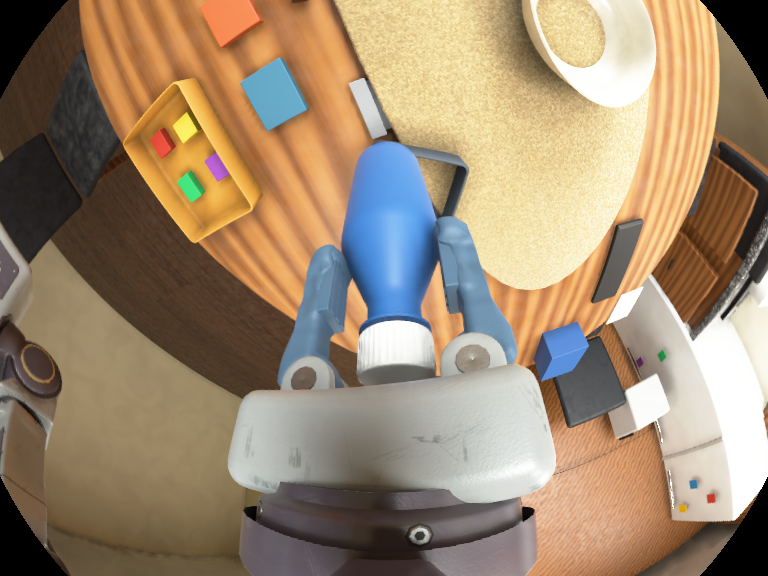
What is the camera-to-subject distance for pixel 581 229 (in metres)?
0.378

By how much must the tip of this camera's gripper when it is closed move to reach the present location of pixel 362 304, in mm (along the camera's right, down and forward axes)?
(-47, 52, 413)

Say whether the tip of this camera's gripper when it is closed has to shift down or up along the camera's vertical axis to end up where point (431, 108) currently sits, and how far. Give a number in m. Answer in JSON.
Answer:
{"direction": "up", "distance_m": 0.198}

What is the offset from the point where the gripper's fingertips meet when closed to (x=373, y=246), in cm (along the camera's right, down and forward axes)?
(-0.7, 0.0, -1.6)

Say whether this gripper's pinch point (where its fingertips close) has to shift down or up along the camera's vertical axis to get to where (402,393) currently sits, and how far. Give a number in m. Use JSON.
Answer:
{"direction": "down", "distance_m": 0.038}

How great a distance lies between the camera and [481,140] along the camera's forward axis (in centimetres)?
28.2

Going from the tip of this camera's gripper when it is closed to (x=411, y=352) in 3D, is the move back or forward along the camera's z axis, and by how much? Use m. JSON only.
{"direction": "back", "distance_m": 0.043}

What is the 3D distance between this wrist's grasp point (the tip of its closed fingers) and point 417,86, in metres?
0.246

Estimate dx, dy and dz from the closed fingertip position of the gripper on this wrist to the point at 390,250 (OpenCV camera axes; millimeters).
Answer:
(0, 3, -19)

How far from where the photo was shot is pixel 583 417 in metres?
1.104

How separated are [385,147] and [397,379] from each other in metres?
0.154

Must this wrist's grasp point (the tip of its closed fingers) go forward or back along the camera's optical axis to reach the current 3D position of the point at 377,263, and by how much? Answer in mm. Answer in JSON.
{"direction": "back", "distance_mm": 19}

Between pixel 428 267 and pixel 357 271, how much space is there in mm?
31

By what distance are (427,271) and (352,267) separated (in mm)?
33

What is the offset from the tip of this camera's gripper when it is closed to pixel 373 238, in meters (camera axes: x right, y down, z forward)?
(-0.007, -0.003, -0.015)

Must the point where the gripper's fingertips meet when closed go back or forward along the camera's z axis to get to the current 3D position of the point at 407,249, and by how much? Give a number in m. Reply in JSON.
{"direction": "back", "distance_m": 0.018}

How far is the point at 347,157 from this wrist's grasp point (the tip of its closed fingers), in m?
0.252

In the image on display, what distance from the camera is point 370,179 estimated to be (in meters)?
0.133

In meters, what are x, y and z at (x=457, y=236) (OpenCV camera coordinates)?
(0.030, -0.021, 0.100)

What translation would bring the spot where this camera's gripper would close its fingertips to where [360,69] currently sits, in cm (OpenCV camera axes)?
(-3.0, -23.9, 10.4)
